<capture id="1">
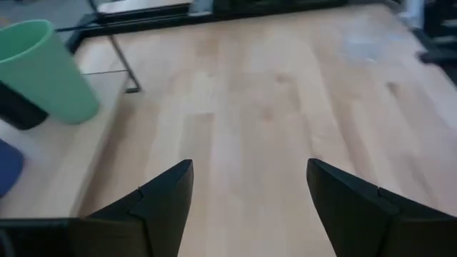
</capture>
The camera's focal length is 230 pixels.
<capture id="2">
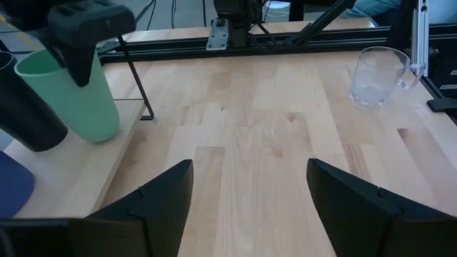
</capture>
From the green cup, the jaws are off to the right as seen in the photo.
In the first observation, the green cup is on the left.
